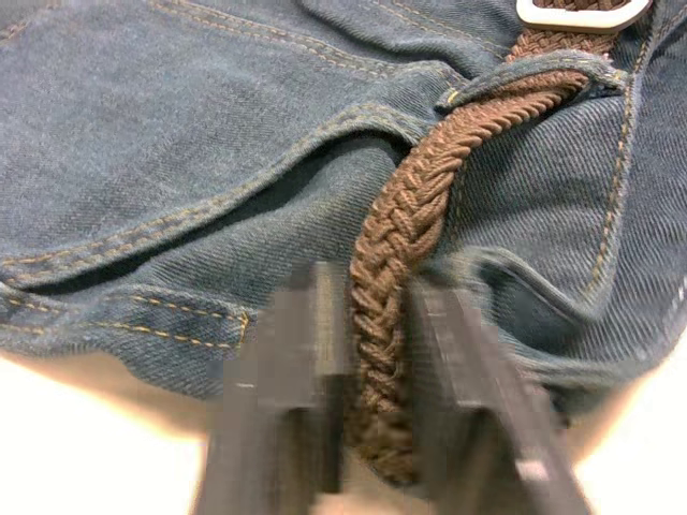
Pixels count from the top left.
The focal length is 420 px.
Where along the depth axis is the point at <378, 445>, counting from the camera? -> 7.7 cm
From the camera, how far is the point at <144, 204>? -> 11.5 cm
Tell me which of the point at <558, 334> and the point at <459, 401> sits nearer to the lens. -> the point at <459, 401>
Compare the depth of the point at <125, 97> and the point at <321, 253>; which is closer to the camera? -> the point at <321, 253>
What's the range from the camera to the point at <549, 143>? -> 10.5 cm
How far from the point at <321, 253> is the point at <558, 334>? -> 5.5 cm
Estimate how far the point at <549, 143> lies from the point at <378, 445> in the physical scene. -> 8.2 cm
